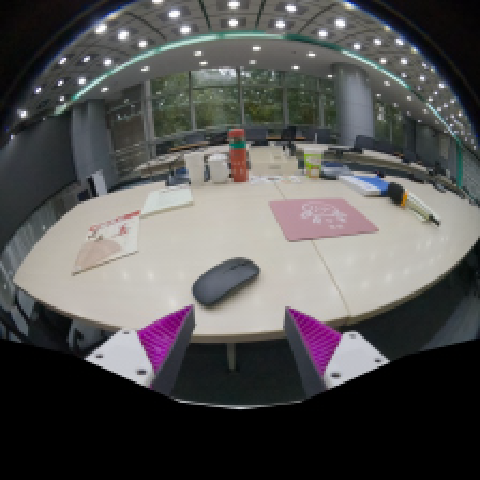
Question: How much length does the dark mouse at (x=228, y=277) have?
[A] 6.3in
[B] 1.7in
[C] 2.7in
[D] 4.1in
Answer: [D] 4.1in

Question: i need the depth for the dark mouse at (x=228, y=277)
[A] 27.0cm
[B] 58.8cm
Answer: [A] 27.0cm

